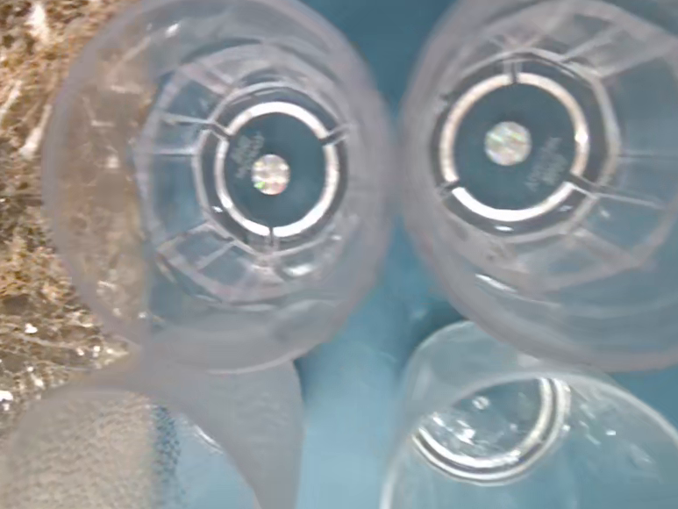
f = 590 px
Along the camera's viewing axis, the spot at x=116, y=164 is 15.5 cm out.
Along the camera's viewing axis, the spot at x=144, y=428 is 13.4 cm out.
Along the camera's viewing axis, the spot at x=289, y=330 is 14.5 cm out.
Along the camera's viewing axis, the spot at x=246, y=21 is 13.7 cm out.
